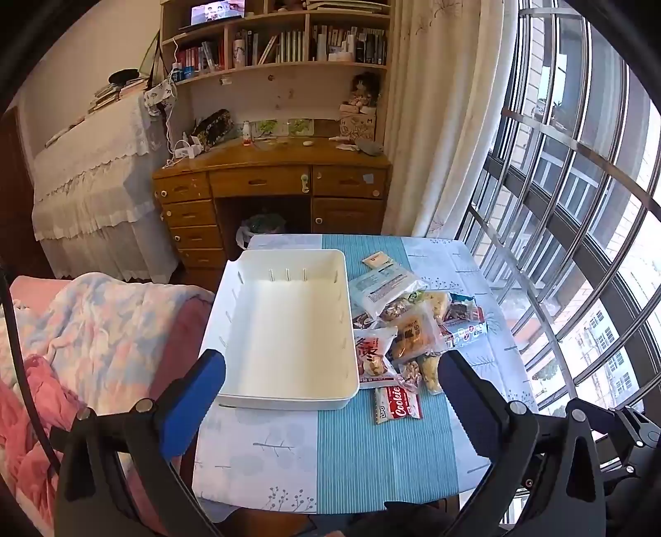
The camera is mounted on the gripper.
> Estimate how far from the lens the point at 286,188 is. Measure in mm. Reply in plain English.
Approximately 1089 millimeters.
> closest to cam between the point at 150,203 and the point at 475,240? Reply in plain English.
The point at 475,240 is closest.
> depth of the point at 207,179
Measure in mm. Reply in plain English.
1034 millimeters.
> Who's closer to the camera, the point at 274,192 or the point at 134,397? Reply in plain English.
The point at 134,397, I think.
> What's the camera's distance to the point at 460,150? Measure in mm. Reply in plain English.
That's 496 millimeters.
